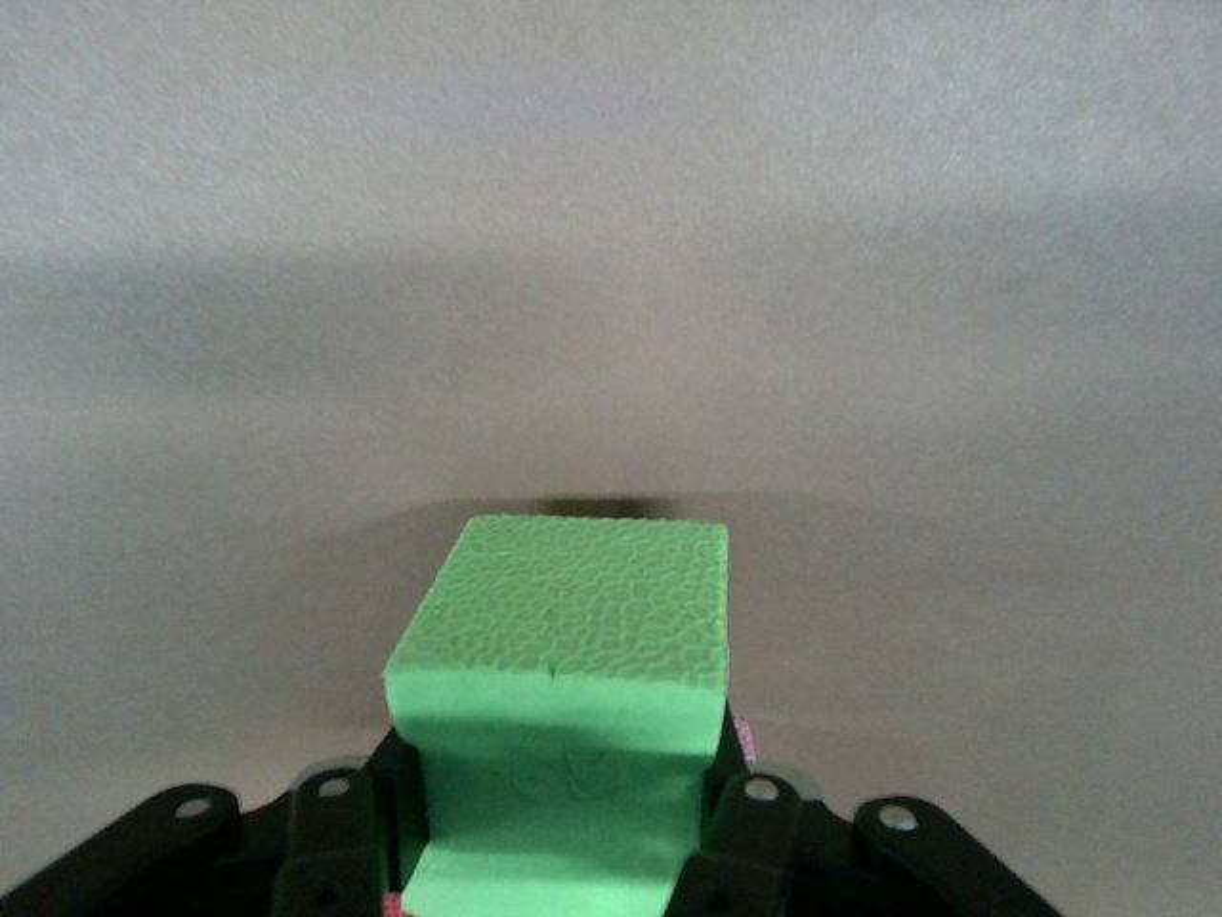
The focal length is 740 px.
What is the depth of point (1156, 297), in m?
0.175
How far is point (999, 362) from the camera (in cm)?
18.1
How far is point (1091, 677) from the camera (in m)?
0.211
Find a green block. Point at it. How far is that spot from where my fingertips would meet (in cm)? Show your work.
Where the fingertips would meet: at (570, 746), depth ≈ 16.4 cm
Green block: at (558, 673), depth ≈ 12.0 cm
Forward = object depth - fingertip depth = 12.0 - 16.4 = -4.4 cm
Right of the fingertips ≈ 0.1 cm
Down from the fingertips ≈ -2.9 cm
Distance = √(forward² + right² + down²) = √((-4.4)² + 0.1² + (-2.9)²) = 5.3 cm
